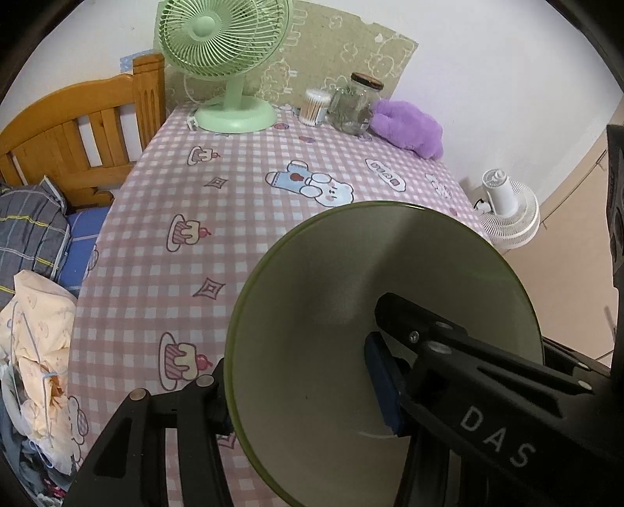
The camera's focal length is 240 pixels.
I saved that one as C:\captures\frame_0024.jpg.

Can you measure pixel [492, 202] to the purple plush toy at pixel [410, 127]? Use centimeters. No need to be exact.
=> 41 cm.
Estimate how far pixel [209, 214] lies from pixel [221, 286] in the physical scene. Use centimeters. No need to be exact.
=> 10 cm.
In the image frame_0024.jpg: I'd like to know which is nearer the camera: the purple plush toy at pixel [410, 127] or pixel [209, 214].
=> Pixel [209, 214].
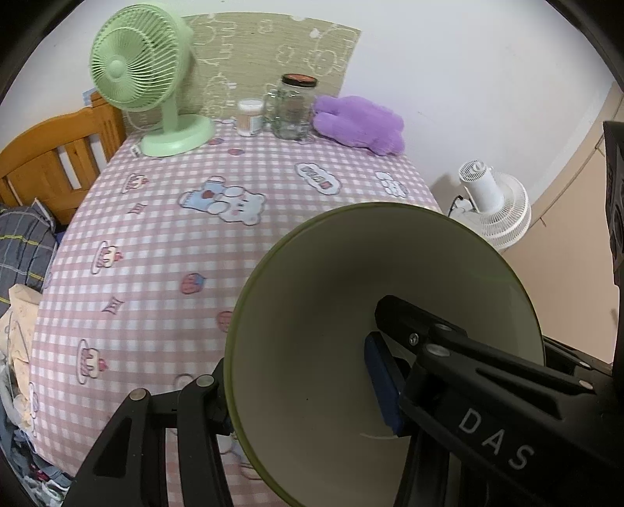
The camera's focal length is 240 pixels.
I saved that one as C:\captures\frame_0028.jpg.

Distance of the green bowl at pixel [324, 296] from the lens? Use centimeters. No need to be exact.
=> 11 cm.
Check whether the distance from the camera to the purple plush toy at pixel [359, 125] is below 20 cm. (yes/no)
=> No.
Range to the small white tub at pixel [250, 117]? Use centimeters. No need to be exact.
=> 40 cm.
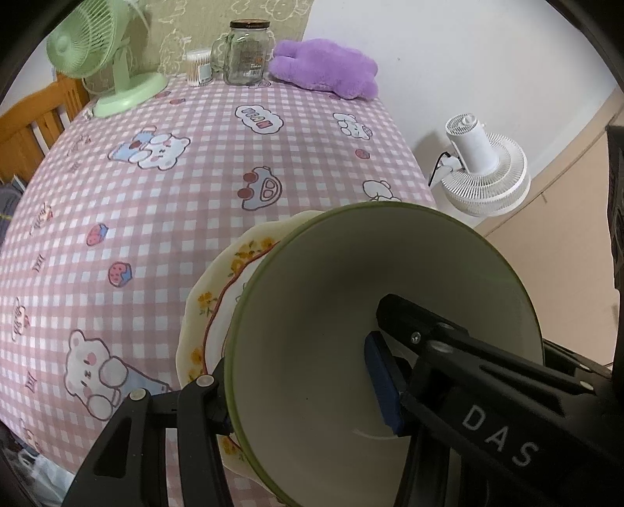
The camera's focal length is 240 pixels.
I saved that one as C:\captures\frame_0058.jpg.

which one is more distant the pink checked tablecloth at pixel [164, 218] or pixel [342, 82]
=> Pixel [342, 82].
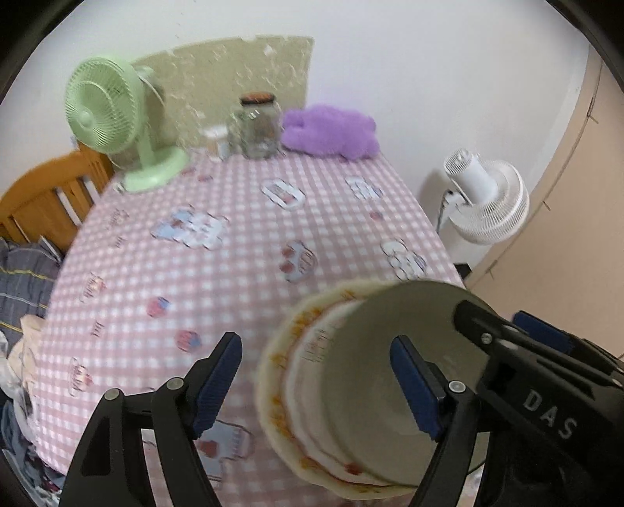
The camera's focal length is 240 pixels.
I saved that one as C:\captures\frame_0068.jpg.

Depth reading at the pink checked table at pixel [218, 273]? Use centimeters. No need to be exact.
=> 30 cm.
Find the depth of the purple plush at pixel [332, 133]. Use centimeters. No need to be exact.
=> 46 cm.
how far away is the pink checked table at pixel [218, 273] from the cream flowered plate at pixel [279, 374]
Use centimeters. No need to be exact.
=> 17 cm.
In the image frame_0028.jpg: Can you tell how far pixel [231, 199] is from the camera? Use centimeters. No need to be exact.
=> 33 cm.
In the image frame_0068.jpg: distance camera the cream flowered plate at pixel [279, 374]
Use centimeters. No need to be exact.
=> 19 cm.
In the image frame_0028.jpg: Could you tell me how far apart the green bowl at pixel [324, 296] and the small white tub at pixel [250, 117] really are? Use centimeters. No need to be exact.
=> 46 cm.
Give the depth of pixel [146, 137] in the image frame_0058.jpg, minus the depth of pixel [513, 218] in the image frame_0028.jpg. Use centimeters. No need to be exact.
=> -26 cm.
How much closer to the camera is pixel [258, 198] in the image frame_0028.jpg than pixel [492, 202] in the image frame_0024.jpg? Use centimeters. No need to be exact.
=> 27 cm.
